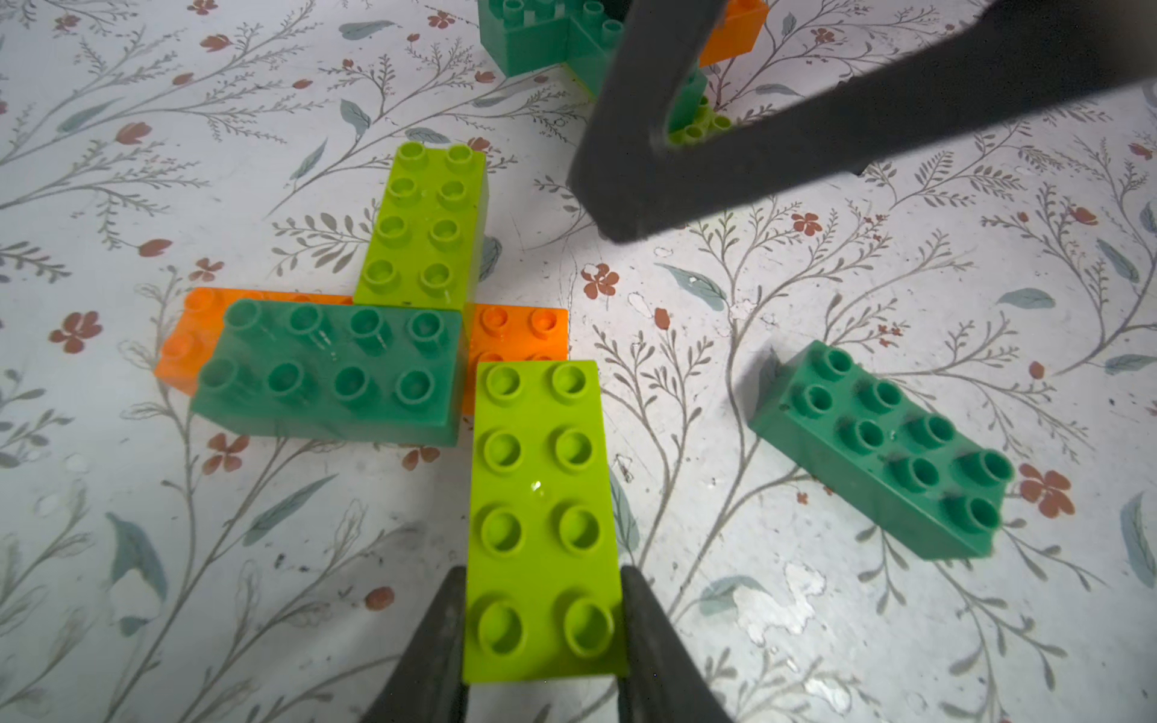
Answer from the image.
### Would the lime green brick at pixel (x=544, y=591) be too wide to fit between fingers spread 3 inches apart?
no

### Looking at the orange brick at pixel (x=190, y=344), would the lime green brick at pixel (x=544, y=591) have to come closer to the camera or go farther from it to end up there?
farther

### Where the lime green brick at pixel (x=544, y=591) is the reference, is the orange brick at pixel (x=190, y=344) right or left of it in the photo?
left

